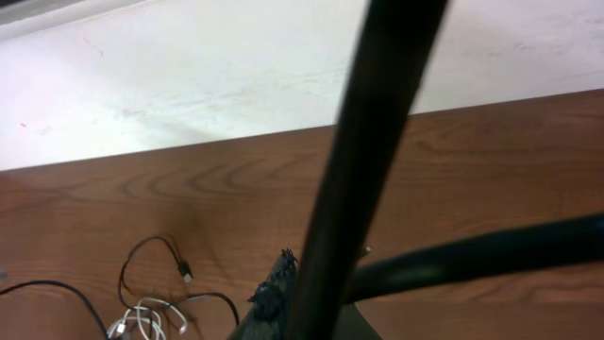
point (485, 68) camera range - 0.52 meters
distance from camera to point (98, 141) - 0.76 meters
camera range to point (38, 25) - 0.49 meters
distance camera to point (196, 71) - 0.54 meters
point (603, 169) camera depth - 0.48 meters
point-to-point distance point (98, 141)–point (440, 42) - 0.79 meters
distance from camera to point (448, 66) - 0.52 meters
